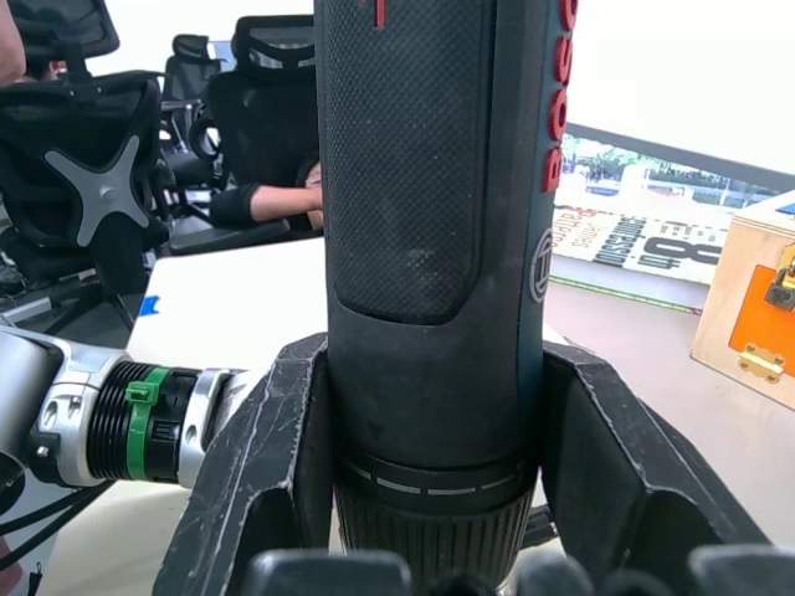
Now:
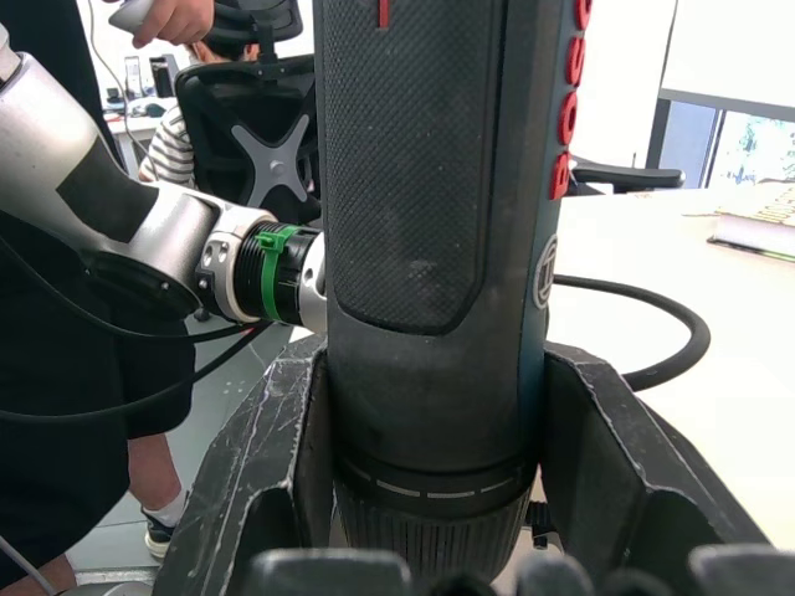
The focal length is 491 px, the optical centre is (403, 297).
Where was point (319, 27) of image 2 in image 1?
on the gripper
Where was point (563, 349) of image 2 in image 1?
on the gripper
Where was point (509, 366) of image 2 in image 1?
on the gripper
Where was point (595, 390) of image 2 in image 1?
on the gripper
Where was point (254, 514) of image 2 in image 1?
on the gripper
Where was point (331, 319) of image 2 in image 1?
on the gripper
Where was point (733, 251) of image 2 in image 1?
hidden
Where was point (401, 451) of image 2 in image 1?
on the gripper
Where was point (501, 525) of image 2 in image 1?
on the gripper
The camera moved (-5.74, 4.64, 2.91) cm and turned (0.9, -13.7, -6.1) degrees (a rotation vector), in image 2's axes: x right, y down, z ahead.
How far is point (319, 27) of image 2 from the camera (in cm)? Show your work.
Same point in image 1: it moves with the camera, so can't triangulate
Depth by eye ≈ 6.4 cm
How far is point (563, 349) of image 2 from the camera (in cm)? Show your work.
Same point in image 1: it moves with the camera, so can't triangulate
Depth by eye ≈ 8.5 cm
